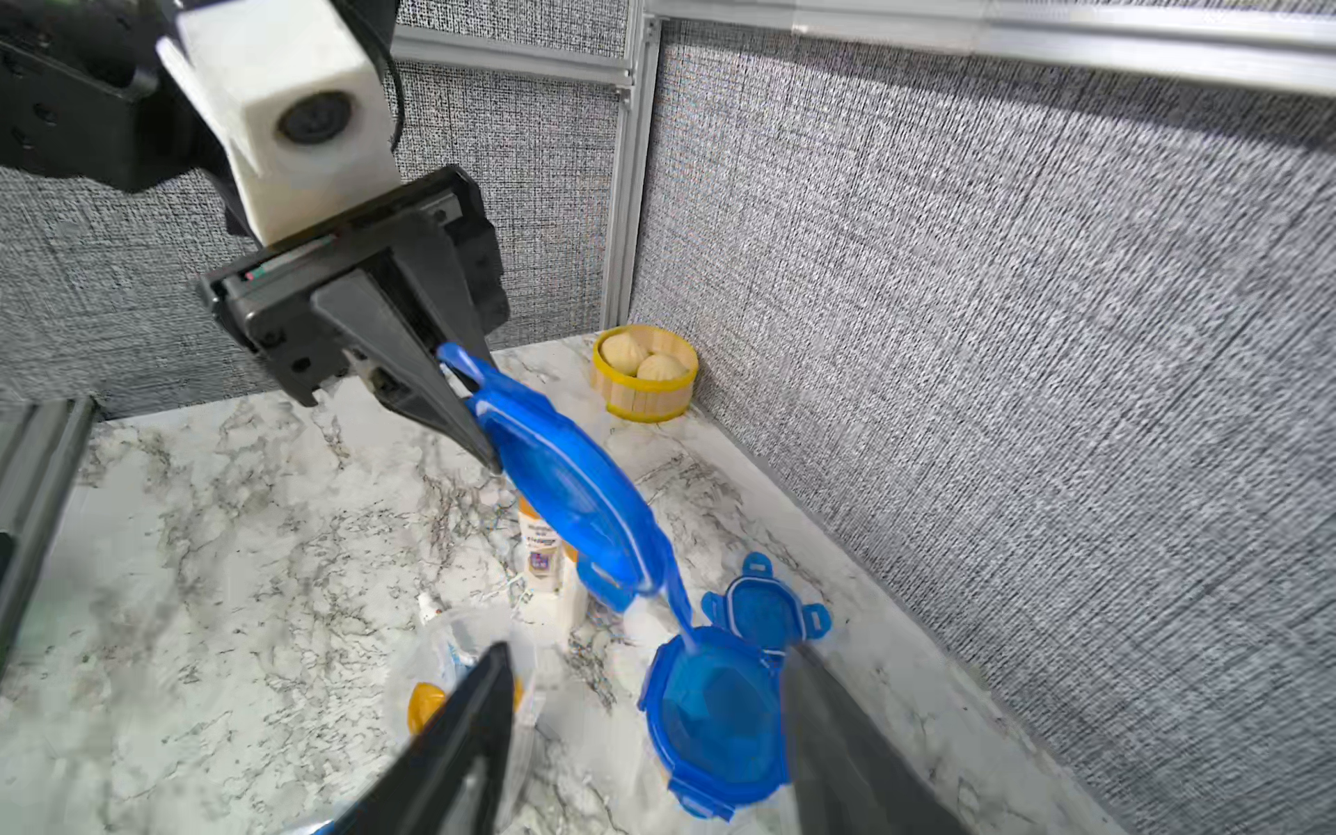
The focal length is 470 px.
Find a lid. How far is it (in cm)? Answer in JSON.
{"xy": [712, 691], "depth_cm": 28.2}
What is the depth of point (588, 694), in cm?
39.9
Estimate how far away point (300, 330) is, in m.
0.158
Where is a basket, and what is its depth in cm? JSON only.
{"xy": [647, 401], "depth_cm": 67.5}
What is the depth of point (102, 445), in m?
0.530
